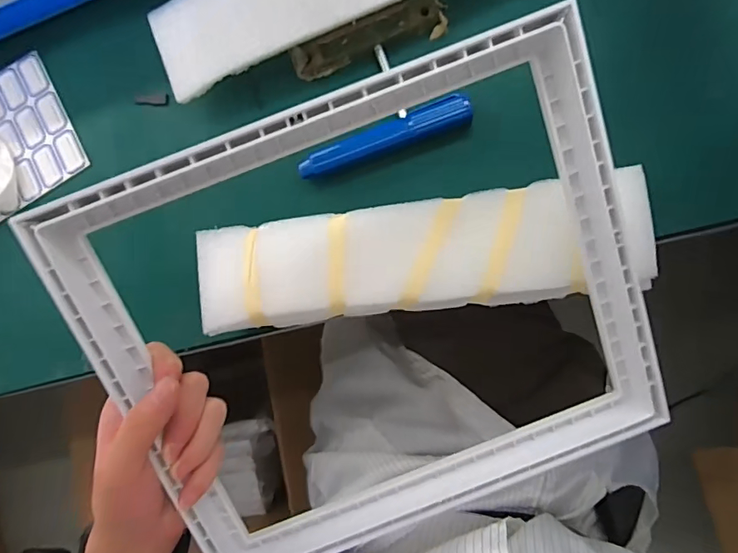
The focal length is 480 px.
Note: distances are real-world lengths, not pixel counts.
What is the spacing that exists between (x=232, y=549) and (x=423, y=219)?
10.64 inches

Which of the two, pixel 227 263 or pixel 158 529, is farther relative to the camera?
pixel 227 263

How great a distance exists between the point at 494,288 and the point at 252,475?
2.303 feet

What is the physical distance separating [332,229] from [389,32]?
6.74 inches

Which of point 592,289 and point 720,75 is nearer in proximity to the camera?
point 592,289

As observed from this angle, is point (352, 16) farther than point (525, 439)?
Yes

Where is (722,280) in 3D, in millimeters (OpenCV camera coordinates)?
(725, 10, 982)

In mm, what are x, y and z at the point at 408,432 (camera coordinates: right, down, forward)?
(40, 161, 488)

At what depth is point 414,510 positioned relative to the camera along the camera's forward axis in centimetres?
32.2

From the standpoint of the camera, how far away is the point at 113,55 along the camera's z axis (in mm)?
445

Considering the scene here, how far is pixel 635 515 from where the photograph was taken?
0.456 metres

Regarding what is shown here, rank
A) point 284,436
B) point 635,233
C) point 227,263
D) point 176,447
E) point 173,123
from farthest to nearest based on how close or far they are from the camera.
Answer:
point 284,436 → point 173,123 → point 227,263 → point 635,233 → point 176,447

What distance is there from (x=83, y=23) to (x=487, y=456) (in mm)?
515

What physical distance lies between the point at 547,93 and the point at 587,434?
226 millimetres

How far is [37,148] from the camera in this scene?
1.477ft

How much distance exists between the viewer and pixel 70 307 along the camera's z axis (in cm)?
26.8

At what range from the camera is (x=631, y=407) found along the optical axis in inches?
12.97

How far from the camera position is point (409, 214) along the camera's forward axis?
1.154ft

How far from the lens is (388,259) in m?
0.352

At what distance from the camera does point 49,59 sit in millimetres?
452

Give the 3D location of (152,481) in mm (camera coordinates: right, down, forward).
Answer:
(-133, 126, 290)

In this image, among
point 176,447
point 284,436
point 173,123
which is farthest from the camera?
point 284,436

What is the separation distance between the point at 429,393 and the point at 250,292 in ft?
0.760
